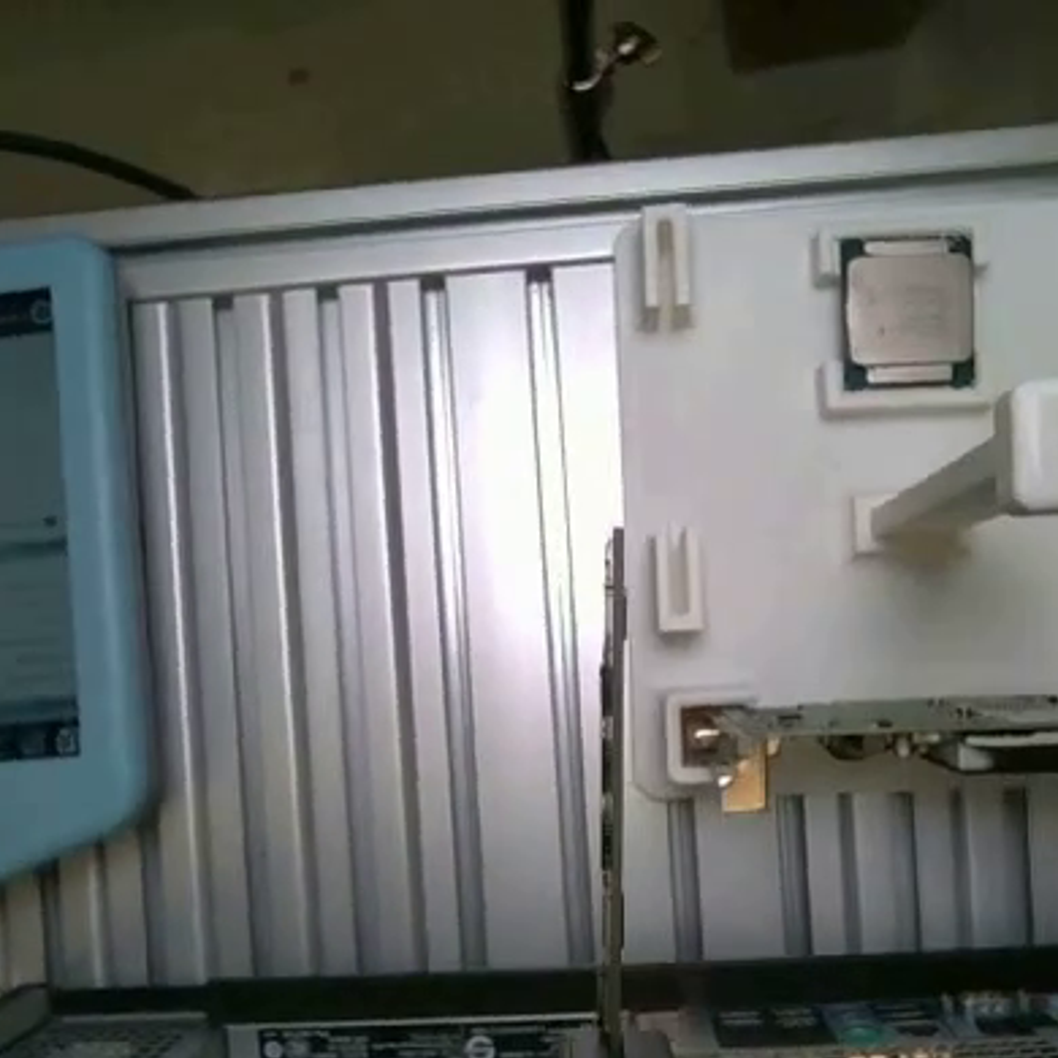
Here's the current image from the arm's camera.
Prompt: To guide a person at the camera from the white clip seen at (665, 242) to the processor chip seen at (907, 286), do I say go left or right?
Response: Right

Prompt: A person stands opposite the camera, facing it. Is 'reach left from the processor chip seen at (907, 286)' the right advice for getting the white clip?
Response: No

